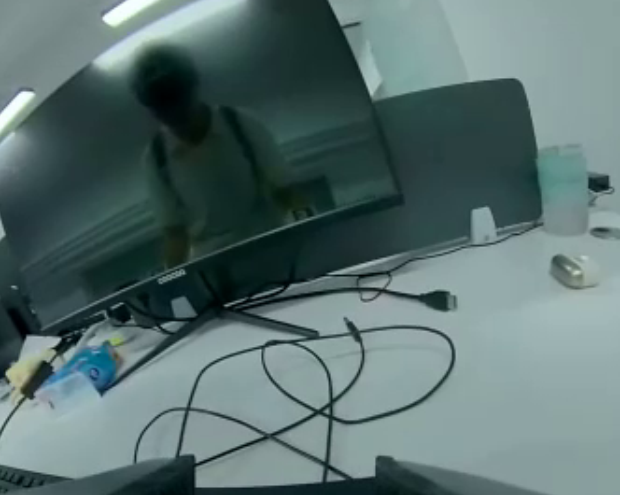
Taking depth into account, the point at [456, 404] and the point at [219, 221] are 12 inches apart.
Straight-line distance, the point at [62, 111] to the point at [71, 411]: 18 inches.
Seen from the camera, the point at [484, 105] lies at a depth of 16 inches.
